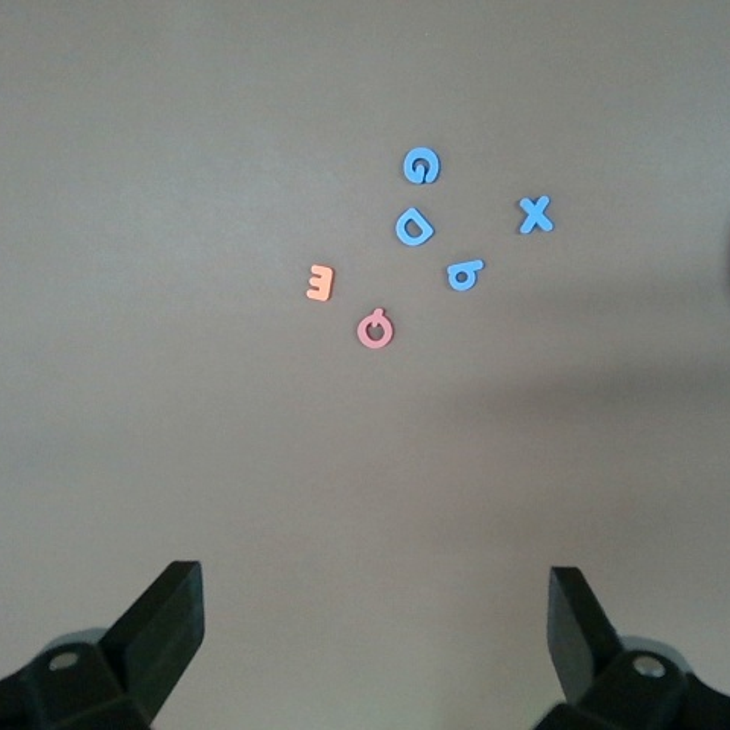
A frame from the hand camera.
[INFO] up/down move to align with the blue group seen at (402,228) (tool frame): 6.3 inches up
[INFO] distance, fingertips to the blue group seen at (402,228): 17.0 inches
